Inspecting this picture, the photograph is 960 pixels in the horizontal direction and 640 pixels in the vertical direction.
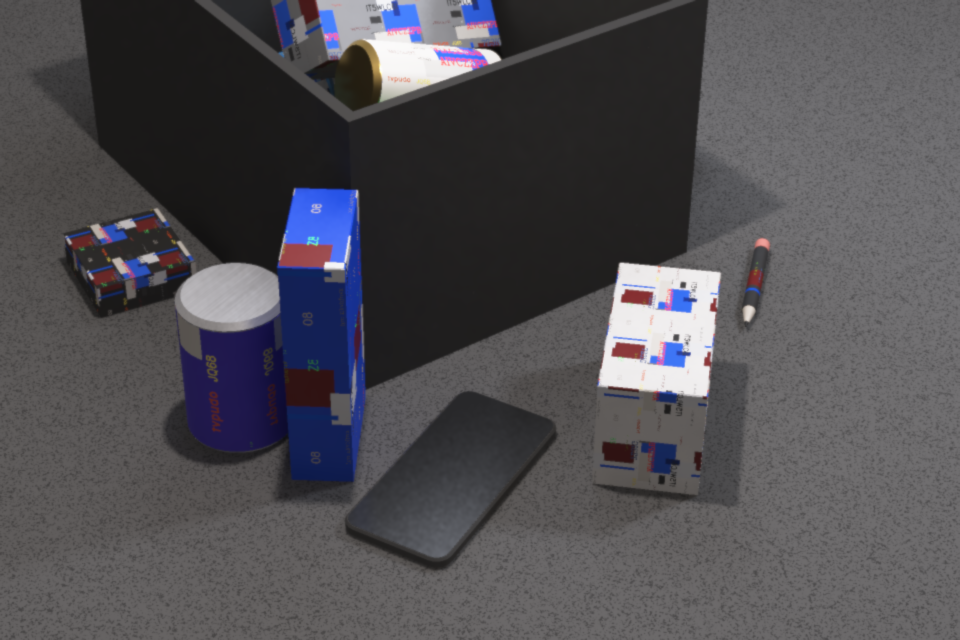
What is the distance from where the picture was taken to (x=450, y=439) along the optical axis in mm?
1312

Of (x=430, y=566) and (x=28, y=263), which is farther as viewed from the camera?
(x=28, y=263)

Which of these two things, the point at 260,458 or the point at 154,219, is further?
the point at 154,219

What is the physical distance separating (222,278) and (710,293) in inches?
12.89

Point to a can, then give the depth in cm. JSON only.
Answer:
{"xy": [232, 357], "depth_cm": 125.7}

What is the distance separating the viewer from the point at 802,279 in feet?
4.846

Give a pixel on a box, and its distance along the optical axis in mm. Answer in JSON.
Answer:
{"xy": [655, 379], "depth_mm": 1244}

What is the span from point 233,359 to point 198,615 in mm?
170

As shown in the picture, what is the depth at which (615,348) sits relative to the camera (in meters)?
1.270

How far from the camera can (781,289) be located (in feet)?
4.811

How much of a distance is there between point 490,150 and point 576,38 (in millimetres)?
96

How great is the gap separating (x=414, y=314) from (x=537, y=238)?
0.109m

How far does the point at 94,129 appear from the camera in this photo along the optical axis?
1644 millimetres

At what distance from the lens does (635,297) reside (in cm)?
131.5

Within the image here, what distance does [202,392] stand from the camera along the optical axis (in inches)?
50.47

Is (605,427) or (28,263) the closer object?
(605,427)

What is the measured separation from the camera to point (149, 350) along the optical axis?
4.597 feet

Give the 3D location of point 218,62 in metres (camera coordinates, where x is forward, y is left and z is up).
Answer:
(1.365, 0.183, 0.180)

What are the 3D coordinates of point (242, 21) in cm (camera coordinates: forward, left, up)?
(163.6, 19.9, 25.0)
